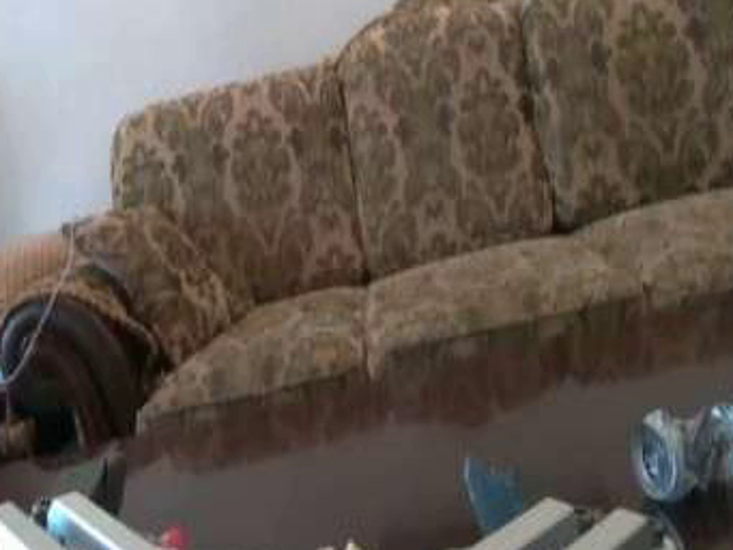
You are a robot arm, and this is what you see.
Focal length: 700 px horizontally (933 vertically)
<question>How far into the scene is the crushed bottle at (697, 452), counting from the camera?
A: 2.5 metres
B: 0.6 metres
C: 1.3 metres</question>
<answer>B</answer>
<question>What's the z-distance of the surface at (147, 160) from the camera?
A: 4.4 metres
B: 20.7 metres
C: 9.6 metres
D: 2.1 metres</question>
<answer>D</answer>
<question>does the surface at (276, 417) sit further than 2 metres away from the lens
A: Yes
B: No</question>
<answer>B</answer>
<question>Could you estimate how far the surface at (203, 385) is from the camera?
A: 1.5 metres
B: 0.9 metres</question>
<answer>A</answer>
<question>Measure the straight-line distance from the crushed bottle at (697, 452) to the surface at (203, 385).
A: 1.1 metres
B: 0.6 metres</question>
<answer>A</answer>
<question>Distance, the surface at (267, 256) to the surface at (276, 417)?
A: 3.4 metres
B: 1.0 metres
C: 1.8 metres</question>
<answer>B</answer>
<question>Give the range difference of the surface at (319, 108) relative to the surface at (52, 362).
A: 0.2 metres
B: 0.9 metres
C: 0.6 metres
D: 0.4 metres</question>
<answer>C</answer>
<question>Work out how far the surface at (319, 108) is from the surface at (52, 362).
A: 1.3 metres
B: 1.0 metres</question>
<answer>B</answer>
